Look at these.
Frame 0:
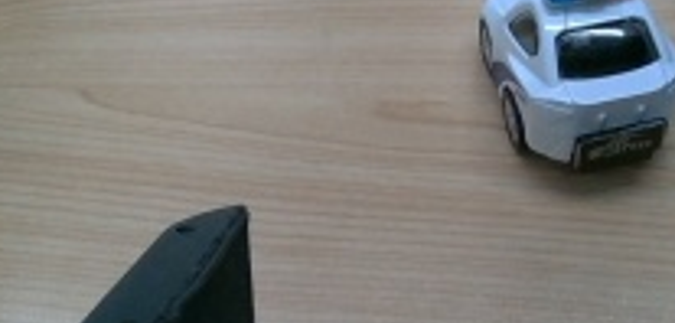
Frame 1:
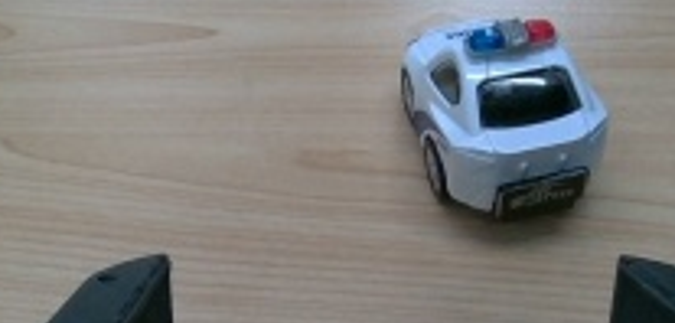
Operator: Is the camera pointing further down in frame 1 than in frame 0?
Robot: no
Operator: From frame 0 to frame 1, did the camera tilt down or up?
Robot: up
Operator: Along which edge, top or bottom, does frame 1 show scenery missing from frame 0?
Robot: top
